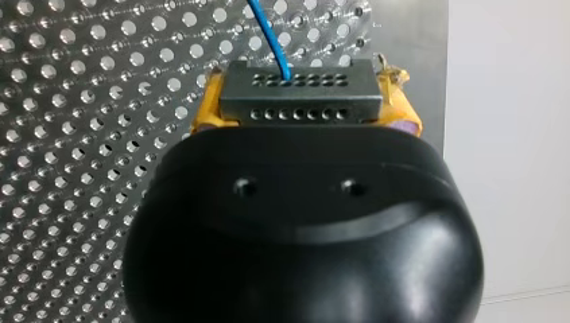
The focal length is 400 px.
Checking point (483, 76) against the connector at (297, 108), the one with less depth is the connector at (297, 108).
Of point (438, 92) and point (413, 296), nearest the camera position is point (413, 296).
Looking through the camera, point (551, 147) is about 1069 mm away.
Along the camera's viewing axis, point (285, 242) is 64 mm out.
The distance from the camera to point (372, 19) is 276 mm.
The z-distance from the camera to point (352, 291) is 62 mm.
